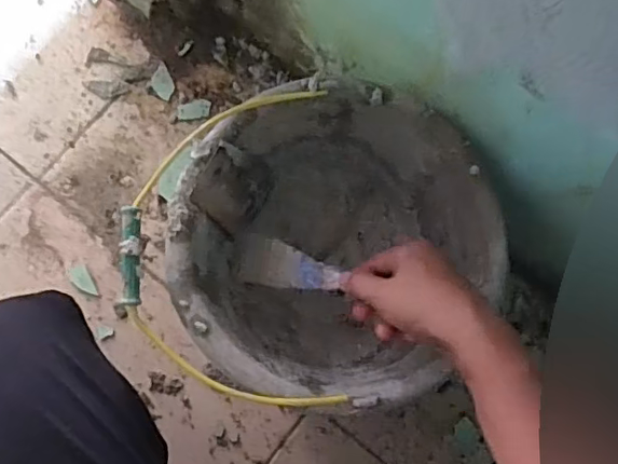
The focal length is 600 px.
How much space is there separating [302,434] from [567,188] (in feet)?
1.28

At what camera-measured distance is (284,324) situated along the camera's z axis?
64.0 cm

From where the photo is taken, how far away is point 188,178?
0.50 meters

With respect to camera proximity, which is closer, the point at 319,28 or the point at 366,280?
the point at 366,280

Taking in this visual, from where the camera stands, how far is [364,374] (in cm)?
55.1

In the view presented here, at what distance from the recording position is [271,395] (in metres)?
0.48

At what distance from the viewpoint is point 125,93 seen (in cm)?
69.7

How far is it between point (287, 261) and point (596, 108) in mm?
292

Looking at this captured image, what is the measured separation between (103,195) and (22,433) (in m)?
0.31

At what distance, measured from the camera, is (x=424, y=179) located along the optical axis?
61.1 centimetres

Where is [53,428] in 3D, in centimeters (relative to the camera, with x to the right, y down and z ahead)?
(-18.8, 14.4, 44.0)

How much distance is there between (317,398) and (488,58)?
29.7 cm

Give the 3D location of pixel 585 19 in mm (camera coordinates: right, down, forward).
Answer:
(163, -125, 355)

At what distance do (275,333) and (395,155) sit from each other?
22.3 centimetres

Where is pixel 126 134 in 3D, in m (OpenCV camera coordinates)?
(-0.211, -0.113, 0.694)

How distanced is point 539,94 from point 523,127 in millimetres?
54

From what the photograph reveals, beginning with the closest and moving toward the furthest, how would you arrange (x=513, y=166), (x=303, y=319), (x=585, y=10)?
(x=585, y=10) < (x=513, y=166) < (x=303, y=319)

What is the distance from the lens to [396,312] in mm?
443

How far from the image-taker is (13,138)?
67.2 centimetres

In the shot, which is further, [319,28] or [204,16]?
[204,16]

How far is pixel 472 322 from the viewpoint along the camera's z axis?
0.40 metres

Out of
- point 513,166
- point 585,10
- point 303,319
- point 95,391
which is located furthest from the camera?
point 303,319

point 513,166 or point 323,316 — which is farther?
point 323,316
